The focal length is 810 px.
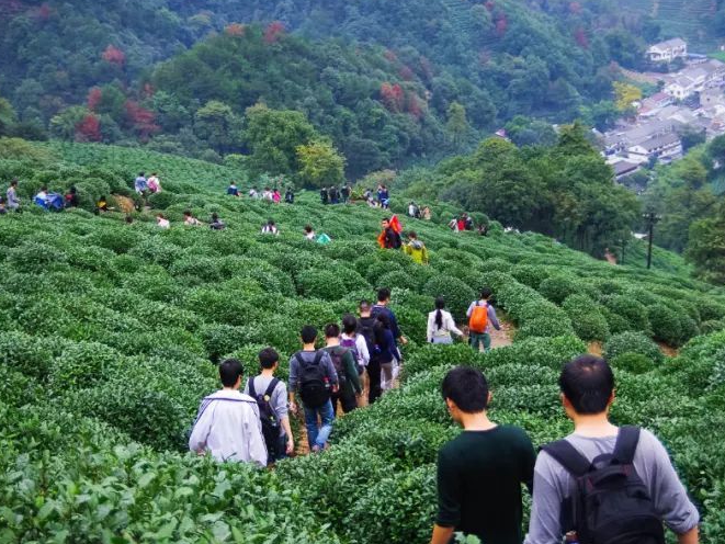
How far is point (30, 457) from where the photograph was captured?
585 centimetres

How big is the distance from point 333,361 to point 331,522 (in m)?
2.74

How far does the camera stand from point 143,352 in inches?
437

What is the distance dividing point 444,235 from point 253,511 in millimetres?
32379

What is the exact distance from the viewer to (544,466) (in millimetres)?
3708

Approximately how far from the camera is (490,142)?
234 ft

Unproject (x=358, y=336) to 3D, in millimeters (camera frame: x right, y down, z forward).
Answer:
(-50, 828, 10464)

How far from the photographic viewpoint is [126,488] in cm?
444

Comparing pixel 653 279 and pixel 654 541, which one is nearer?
pixel 654 541

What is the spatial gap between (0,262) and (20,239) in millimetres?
2212

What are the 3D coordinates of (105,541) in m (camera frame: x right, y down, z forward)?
(-1.18, 1.24, 3.82)

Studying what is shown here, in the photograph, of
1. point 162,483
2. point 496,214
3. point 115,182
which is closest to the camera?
point 162,483

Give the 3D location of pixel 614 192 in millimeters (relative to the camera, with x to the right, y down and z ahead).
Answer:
(19893, -6265, 62544)

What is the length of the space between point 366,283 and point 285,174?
48361 mm

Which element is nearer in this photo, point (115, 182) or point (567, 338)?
point (567, 338)

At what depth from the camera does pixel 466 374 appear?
437cm

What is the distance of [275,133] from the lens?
6825 centimetres

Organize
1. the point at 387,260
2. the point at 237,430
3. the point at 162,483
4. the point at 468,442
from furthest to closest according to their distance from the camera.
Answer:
the point at 387,260 → the point at 237,430 → the point at 162,483 → the point at 468,442

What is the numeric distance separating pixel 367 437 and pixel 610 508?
4.57 metres

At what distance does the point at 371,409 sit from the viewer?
9.57 metres

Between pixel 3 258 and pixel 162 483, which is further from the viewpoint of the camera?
pixel 3 258

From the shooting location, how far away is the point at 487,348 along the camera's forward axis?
13.9m

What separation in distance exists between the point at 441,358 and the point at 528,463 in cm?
781
